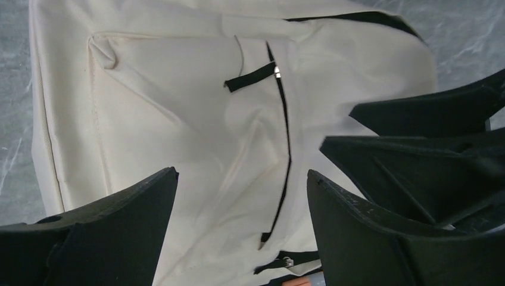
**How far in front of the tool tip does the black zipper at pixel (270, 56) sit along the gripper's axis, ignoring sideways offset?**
approx. 0.150 m

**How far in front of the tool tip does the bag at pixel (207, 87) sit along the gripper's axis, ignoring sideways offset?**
approx. 0.105 m

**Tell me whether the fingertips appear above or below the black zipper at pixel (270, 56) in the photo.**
below

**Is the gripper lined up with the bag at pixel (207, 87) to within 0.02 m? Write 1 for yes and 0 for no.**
0

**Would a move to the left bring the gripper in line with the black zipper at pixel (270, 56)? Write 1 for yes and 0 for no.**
0

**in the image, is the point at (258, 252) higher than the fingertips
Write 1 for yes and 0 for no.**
0

